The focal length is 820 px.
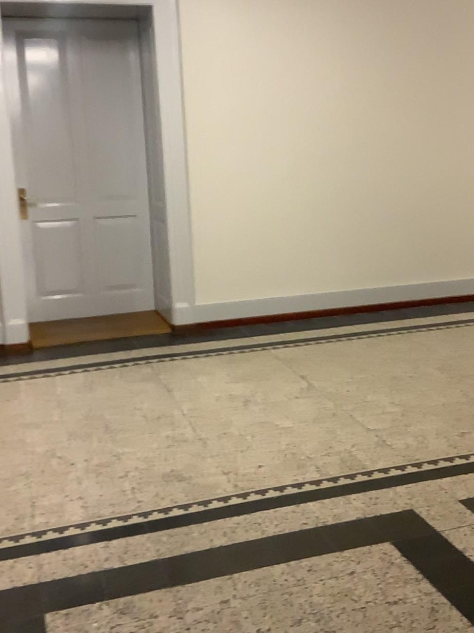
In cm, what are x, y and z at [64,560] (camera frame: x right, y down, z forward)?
(-60, 85, 299)

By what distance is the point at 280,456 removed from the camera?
3.80 meters

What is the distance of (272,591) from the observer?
2.71 m

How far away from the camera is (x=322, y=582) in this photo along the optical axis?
8.99ft

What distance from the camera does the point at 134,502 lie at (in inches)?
134

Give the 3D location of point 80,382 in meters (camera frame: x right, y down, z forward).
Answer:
(-0.93, 0.39, 4.98)

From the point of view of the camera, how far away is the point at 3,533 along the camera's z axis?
3202mm

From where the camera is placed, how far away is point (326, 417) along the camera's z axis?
4.25 m

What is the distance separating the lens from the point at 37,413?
450 cm

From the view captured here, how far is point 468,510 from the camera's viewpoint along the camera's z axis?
320 cm

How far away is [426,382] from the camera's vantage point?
472 centimetres

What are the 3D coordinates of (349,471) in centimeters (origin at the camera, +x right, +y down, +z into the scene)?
(49, 67, 359)
